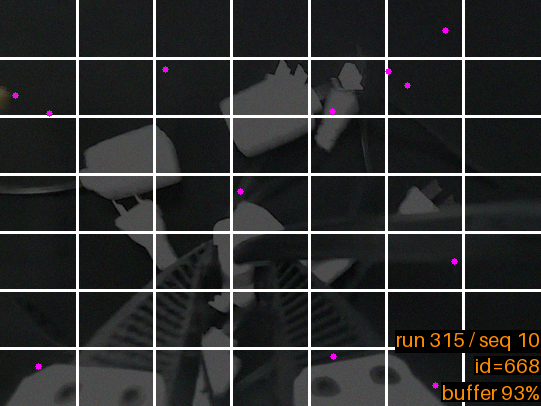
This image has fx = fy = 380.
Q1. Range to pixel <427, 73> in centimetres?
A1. 26.1

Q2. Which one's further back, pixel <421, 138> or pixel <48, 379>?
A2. pixel <421, 138>

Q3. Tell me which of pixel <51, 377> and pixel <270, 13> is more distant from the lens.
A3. pixel <270, 13>

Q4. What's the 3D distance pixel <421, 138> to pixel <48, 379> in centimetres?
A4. 23.3

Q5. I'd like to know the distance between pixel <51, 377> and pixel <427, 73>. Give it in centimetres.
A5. 26.8

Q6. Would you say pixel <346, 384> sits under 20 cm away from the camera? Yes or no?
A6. Yes

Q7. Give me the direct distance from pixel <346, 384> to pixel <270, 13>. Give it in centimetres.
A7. 27.1

